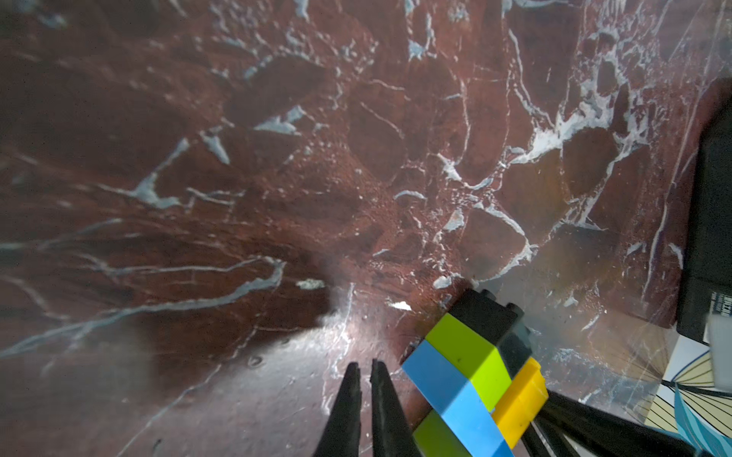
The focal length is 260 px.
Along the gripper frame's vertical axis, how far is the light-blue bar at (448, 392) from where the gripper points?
1.2 inches down
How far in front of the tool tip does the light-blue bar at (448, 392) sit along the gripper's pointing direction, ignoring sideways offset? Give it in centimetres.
1 centimetre
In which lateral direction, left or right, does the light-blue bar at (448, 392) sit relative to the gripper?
right
